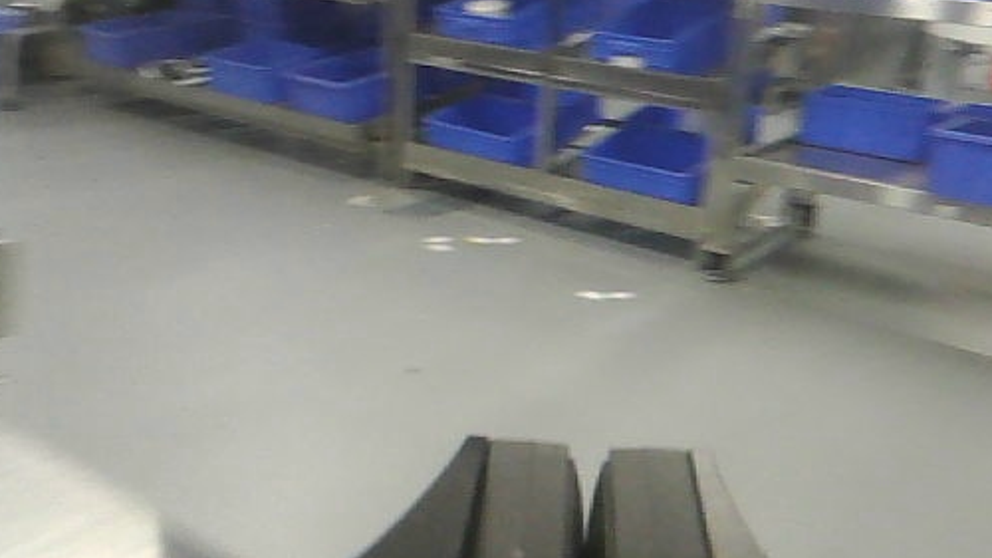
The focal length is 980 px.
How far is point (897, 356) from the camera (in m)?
2.412
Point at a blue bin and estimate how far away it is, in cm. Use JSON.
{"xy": [864, 122], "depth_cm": 278.4}
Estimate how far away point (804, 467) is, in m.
1.940
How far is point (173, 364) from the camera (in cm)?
224.7
